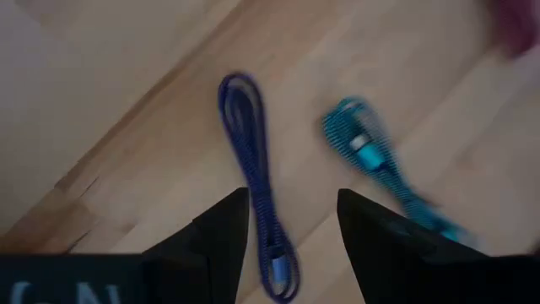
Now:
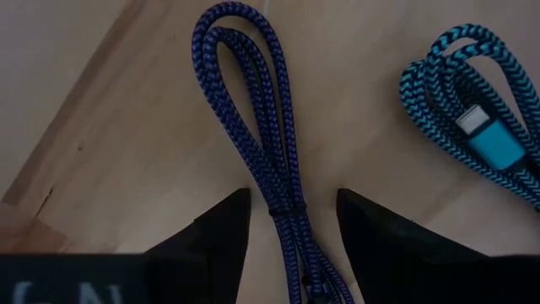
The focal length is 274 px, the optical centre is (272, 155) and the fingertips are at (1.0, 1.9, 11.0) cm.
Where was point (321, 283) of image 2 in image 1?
[279, 244]
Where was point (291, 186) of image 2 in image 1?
[264, 179]
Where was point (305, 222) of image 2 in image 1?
[270, 203]
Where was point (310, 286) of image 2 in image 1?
[272, 246]
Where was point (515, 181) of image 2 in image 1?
[381, 177]
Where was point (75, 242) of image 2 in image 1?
[104, 220]
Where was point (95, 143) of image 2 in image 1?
[136, 150]
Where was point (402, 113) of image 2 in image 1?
[324, 141]
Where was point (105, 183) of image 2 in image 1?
[136, 177]
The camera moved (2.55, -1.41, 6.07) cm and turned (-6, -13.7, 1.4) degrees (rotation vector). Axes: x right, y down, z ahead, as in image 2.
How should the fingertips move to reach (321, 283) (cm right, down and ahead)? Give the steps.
In image 1: (279, 244)
Lens distortion: small
With the camera's turn undone = (279, 244) rotated by (6, 13.7, -1.4) degrees = (347, 215)
Parallax in y = 215 − 283 = -68 px
Pixels from centre = 215 − 155 = 60 px
Depth = (focal length × move down − pixels from centre × move ahead) / parallax = (274 × (-1.41) − 60 × 6.07) / (-68) = (-386.34 − 364.2) / (-68) = -750.54 / (-68) = 11.0 cm
Right of the camera = (x − centre x) × depth / focal length = (321 − 272) × 11.0 / 274 = 2.0 cm
Down from the camera = (y − centre y) × depth / focal length = (283 − 155) × 11.0 / 274 = 5.1 cm
Offset = (right, down, depth) − fingertips = (2.0, 5.1, 11.0) − (1.0, 1.9, 11.0) = (1.0, 3.2, 0.0) cm
Between the fingers? no
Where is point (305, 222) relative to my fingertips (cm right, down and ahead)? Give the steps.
In image 1: (270, 203)
Lens distortion: small
With the camera's turn undone = (270, 203) rotated by (6, 13.7, -1.4) degrees = (337, 174)
Parallax in y = 174 − 222 = -48 px
Pixels from centre = 174 − 155 = 19 px
Depth = (focal length × move down − pixels from centre × move ahead) / parallax = (274 × (-1.41) − 19 × 6.07) / (-48) = (-386.34 − 115.33) / (-48) = -501.67 / (-48) = 10.5 cm
Right of the camera = (x − centre x) × depth / focal length = (305 − 272) × 10.5 / 274 = 1.3 cm
Down from the camera = (y − centre y) × depth / focal length = (222 − 155) × 10.5 / 274 = 2.6 cm
Offset = (right, down, depth) − fingertips = (1.3, 2.6, 10.5) − (1.0, 1.9, 11.0) = (0.3, 0.7, -0.5) cm
Between the fingers? yes
